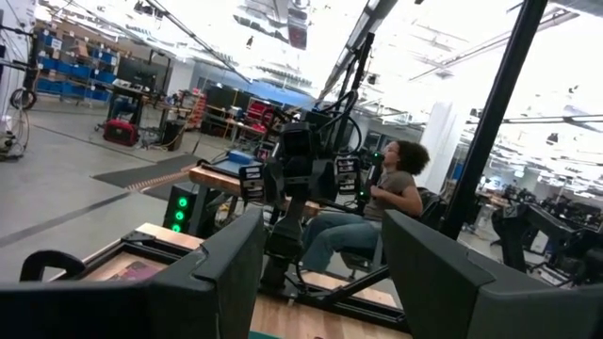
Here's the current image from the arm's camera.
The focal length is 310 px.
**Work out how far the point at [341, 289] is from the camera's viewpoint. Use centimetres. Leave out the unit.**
74

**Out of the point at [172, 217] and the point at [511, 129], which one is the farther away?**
point at [511, 129]

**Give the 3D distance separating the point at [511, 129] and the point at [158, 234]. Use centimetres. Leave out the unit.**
513

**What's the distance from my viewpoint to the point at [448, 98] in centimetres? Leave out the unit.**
466

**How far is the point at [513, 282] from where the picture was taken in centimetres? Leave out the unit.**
6

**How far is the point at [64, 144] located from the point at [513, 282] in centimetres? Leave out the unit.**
566

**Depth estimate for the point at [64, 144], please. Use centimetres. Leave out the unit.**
444

